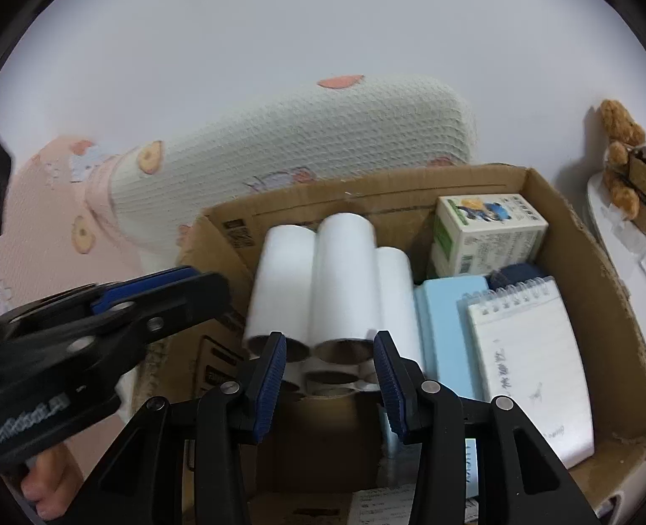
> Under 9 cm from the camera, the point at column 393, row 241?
no
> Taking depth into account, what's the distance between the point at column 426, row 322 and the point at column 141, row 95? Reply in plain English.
I'd say 51.5 cm.
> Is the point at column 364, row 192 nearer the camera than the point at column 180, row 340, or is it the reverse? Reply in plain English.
the point at column 180, row 340
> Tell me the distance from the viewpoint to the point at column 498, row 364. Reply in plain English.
That's 11.9 cm.
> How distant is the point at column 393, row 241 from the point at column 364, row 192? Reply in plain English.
Roughly 5.5 cm in a straight line.
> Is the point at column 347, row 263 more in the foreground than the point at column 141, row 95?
yes
